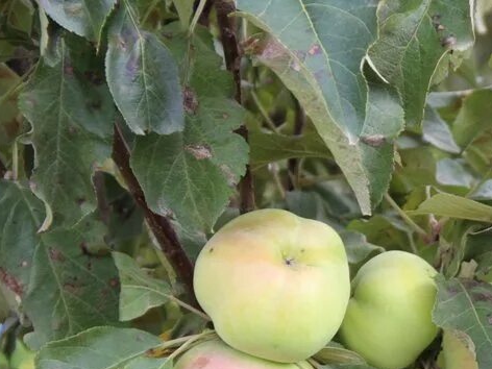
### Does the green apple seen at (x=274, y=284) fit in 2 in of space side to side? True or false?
False.

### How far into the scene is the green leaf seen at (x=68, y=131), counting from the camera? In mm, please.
Approximately 803 mm.

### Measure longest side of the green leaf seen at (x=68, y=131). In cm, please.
Approximately 8 cm.

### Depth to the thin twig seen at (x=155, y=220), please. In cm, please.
Approximately 85 cm.

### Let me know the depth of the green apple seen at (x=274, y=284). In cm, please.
Approximately 80 cm.

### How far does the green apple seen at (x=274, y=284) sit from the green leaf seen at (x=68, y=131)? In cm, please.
Approximately 12 cm.

